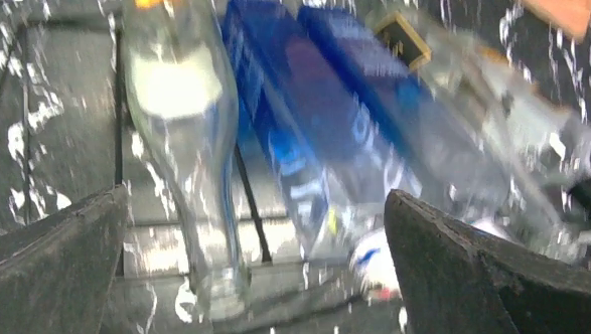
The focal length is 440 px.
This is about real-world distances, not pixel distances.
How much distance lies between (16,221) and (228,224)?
253 millimetres

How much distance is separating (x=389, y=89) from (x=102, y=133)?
0.878ft

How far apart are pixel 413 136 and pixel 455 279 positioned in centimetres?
20.7

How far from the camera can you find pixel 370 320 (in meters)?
0.531

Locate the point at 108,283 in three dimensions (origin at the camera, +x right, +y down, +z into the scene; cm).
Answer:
(-5.8, 3.6, 13.2)

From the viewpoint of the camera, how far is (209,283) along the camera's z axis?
219 millimetres

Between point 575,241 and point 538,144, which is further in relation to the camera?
point 538,144

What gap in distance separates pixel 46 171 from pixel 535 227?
403mm

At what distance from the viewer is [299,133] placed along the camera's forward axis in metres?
0.279

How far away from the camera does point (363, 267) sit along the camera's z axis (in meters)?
0.232

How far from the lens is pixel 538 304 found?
0.072 metres

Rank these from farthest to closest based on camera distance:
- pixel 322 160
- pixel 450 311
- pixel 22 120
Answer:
pixel 22 120
pixel 322 160
pixel 450 311

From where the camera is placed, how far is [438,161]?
283 millimetres

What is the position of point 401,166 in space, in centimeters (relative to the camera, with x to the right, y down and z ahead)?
(6.5, -0.1, 27.5)

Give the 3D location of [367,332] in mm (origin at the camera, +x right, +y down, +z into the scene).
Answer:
(84, 194, 529)

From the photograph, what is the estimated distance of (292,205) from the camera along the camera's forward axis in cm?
28.8

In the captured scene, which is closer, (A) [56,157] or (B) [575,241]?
(B) [575,241]

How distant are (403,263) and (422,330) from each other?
0.021 meters

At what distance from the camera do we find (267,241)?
476mm

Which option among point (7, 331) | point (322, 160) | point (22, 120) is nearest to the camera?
point (7, 331)

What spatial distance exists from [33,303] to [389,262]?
178 mm

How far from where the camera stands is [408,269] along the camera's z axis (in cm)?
12.9
